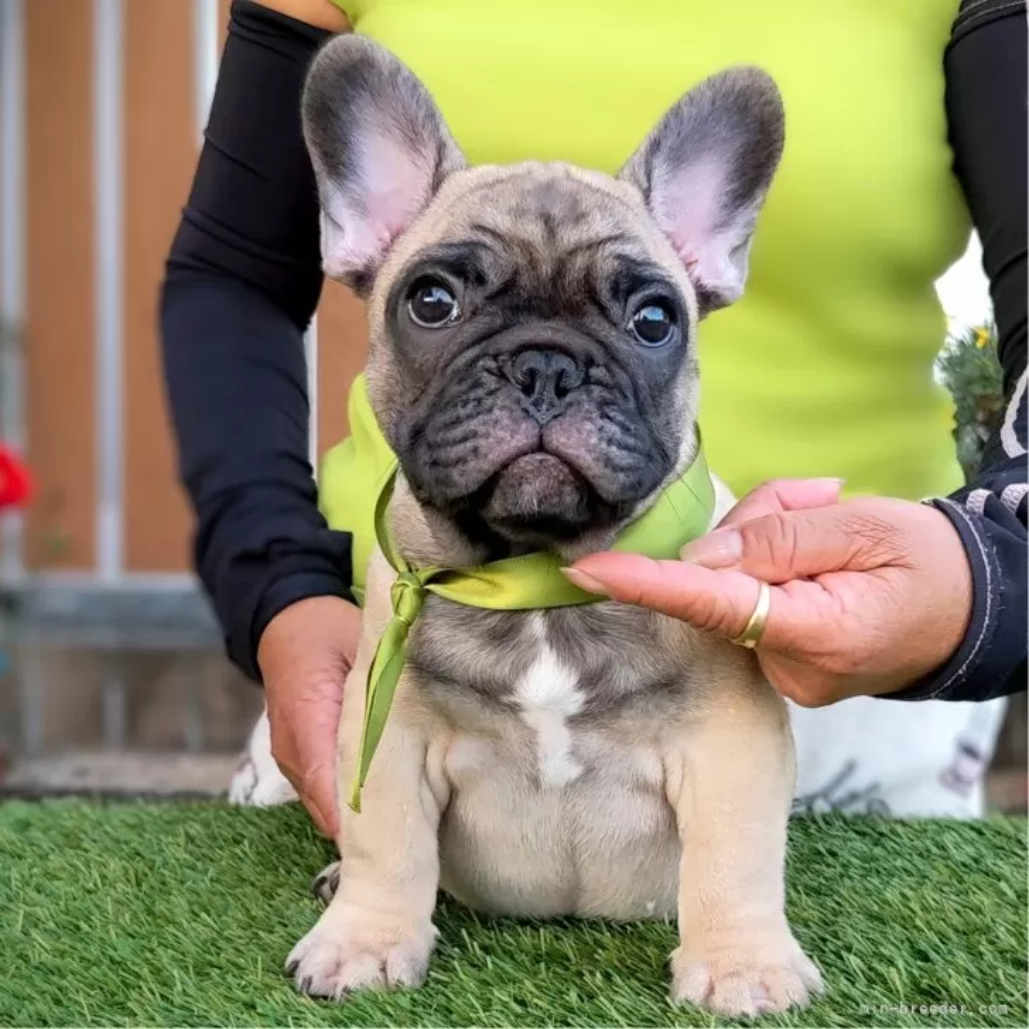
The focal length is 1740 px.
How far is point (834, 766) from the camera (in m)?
0.775
